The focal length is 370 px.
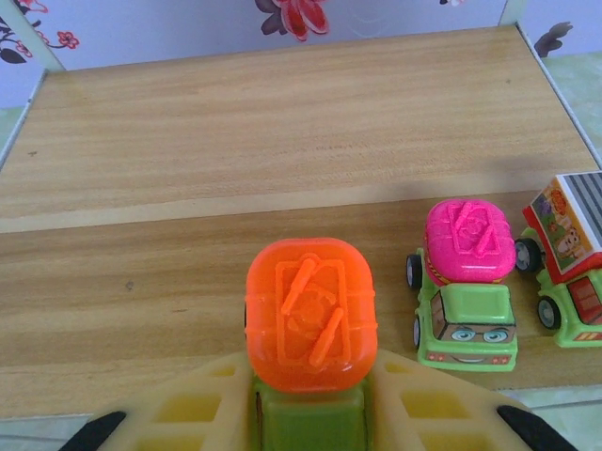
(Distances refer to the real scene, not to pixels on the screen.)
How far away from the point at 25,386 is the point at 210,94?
159 mm

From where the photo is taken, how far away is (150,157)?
0.607 feet

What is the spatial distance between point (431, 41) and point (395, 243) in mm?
137

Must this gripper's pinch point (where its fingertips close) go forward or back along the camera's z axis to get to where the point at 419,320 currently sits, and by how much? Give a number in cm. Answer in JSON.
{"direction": "forward", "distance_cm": 2.9}

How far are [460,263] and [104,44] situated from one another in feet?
1.470

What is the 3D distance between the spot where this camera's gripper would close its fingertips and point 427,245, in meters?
0.055

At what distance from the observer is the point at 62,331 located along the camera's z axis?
14.3 centimetres

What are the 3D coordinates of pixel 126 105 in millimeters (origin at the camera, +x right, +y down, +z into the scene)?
(-100, -68, 206)

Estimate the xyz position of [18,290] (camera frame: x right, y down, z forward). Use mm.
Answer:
(-120, 27, 153)

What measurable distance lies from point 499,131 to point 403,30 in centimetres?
28.1

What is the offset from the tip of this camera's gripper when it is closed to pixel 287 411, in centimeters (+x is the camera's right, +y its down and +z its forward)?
(-0.5, 0.1, -1.9)

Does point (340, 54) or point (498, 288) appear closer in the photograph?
point (498, 288)

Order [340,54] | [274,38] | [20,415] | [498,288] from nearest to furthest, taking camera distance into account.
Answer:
[498,288] < [20,415] < [340,54] < [274,38]

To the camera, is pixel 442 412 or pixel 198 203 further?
pixel 198 203

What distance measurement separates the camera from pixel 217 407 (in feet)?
0.216

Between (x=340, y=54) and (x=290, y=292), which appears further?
(x=340, y=54)

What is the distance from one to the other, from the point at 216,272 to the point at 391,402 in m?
0.100

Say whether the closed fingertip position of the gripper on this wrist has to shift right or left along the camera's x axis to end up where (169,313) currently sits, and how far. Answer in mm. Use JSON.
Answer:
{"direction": "left", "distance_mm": 54}

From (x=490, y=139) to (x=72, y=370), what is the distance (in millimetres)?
203

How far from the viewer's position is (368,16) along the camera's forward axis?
0.385 meters

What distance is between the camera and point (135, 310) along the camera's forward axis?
0.474 feet

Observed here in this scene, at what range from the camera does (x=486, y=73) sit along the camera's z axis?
7.72 inches

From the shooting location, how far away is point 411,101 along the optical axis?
19.0 centimetres

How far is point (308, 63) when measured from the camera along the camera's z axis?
212mm

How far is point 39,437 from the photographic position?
0.416 ft

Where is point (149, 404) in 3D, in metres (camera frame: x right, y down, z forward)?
(-0.028, 0.032, 0.066)

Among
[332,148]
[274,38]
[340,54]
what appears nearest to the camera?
[332,148]
